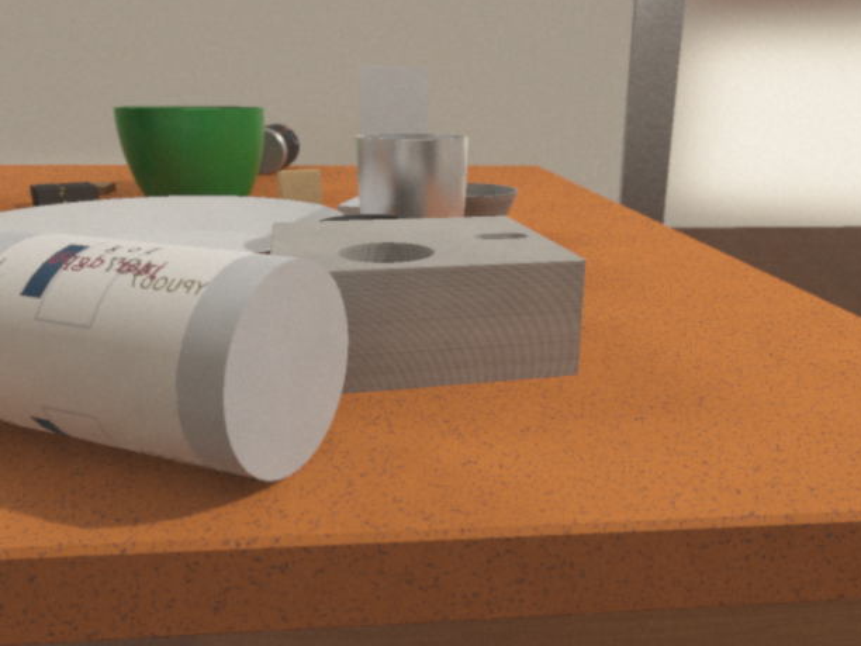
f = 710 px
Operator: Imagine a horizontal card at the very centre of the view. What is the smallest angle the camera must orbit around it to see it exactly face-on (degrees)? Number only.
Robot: 72
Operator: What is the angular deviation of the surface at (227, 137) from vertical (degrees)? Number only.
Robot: 6
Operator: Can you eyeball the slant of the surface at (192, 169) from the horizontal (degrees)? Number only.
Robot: 74
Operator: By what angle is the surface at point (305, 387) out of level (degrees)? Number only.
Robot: 90
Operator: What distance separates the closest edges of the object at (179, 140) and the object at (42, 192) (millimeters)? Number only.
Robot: 42
